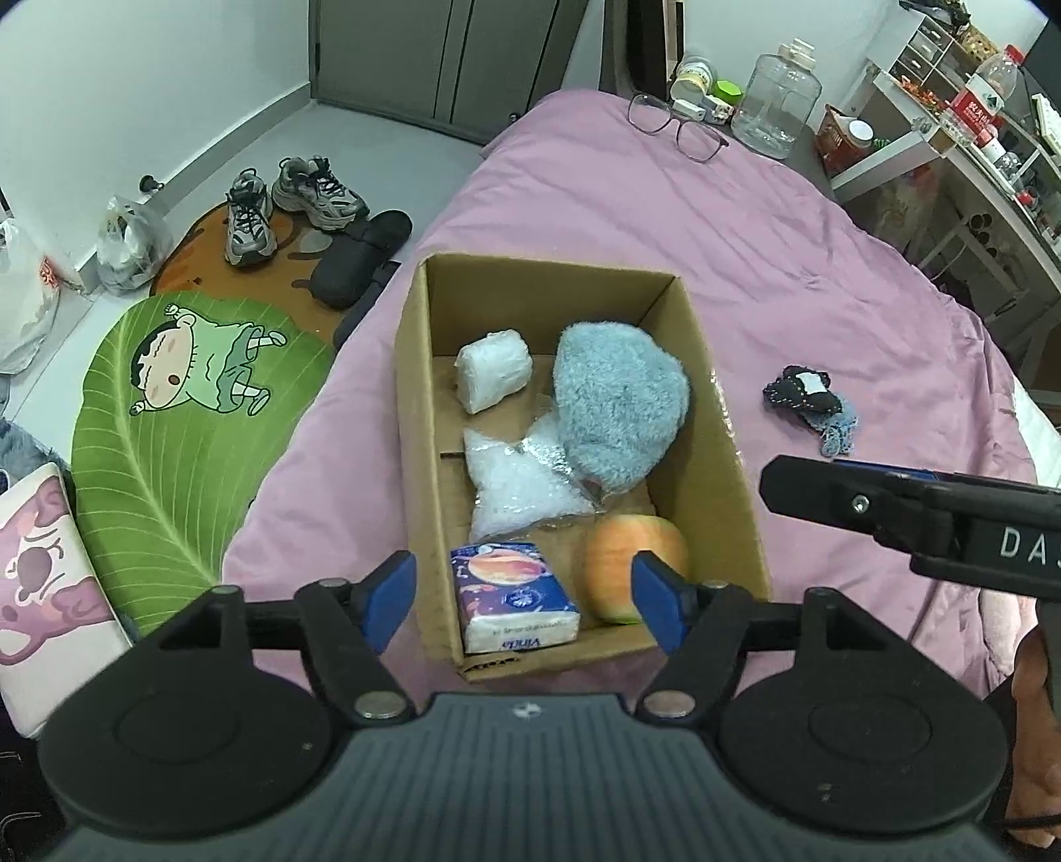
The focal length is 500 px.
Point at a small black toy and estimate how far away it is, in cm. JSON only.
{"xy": [796, 392], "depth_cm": 35.3}
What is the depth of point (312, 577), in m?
0.245
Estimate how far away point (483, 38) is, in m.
0.923
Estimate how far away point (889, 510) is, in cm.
9.9
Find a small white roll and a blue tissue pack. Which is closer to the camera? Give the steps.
Small white roll: at (494, 369), depth ~ 27.9 cm
Blue tissue pack: at (514, 593), depth ~ 21.4 cm
Compare the depths: 21.4 < 27.9
Closer to the camera: blue tissue pack
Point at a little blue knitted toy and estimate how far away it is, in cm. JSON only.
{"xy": [839, 431], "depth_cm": 35.5}
